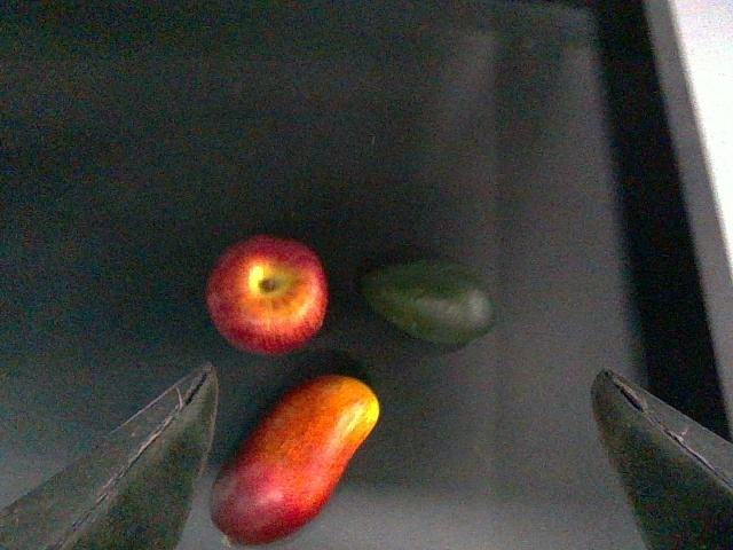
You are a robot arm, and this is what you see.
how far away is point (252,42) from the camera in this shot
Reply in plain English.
From where the picture was taken, point (252,42) is about 45.7 cm away.

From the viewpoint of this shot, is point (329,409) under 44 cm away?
Yes.

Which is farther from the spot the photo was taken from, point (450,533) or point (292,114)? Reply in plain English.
Between point (450,533) and point (292,114), the greater distance from the camera belongs to point (292,114).

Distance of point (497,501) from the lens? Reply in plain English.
From the lens, point (497,501) is about 31.6 cm away.

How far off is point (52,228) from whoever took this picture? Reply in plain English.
Looking through the camera, point (52,228) is about 36.5 cm away.

